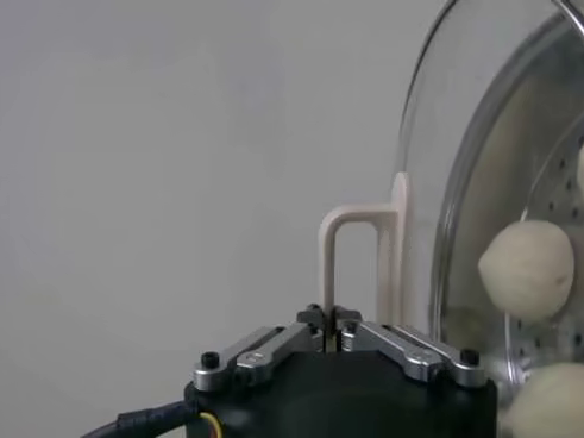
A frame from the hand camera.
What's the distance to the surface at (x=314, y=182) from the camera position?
0.525 meters
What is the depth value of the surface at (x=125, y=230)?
0.550 meters
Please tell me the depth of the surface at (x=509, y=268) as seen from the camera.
0.278 meters
